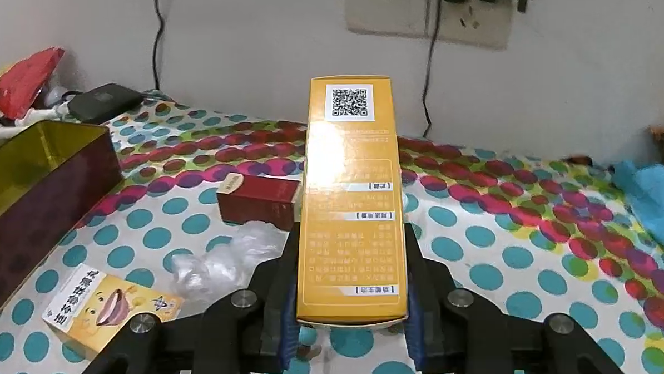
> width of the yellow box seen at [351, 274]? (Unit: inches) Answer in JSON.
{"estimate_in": 1.2}
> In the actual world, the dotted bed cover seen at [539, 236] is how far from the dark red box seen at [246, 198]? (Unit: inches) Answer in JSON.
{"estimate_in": 9.1}
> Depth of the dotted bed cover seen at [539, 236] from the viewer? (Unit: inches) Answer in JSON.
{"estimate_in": 9.4}
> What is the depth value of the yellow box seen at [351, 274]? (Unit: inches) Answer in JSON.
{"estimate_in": 3.5}
